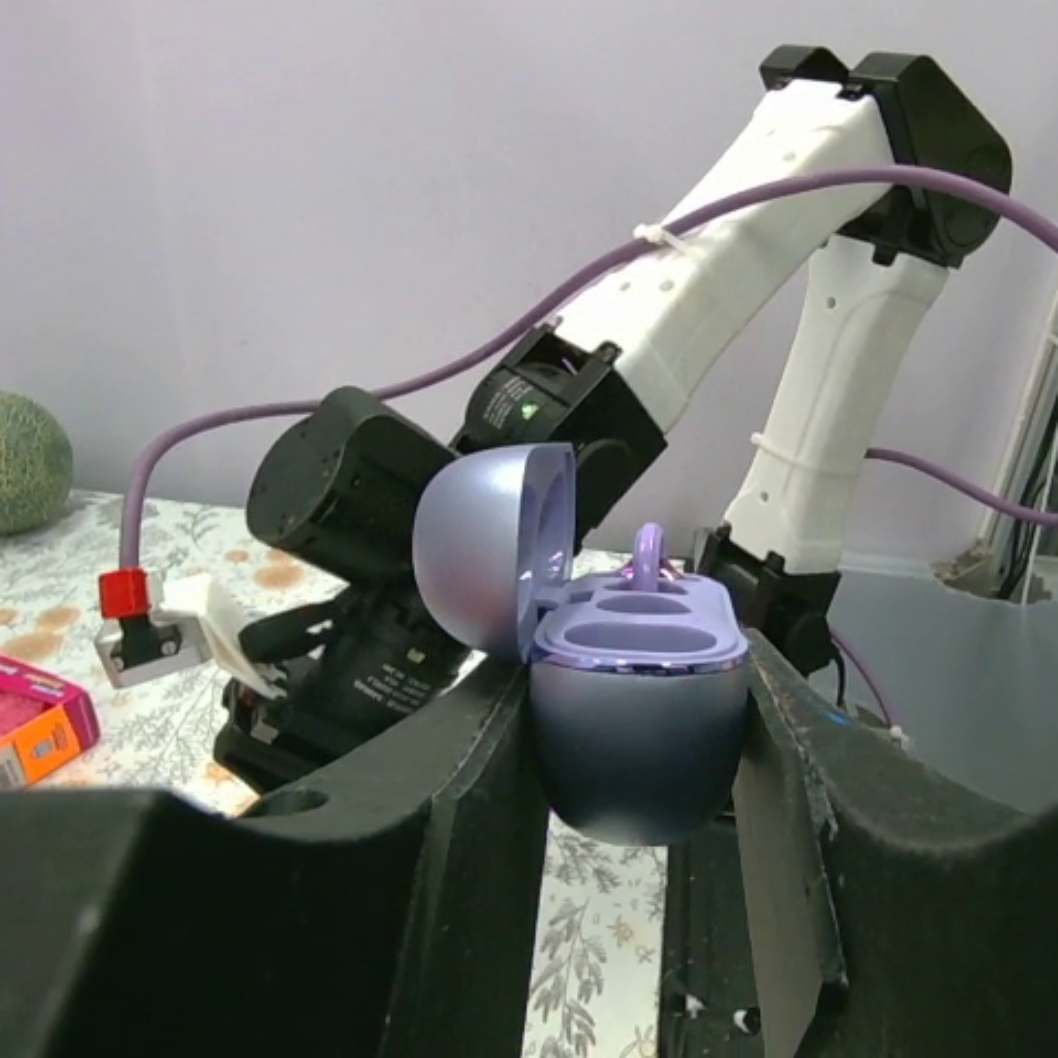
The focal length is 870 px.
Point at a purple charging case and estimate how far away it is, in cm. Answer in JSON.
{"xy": [631, 706], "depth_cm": 9.6}
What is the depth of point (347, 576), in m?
0.34
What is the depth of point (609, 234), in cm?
74.3
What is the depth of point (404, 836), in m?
0.06
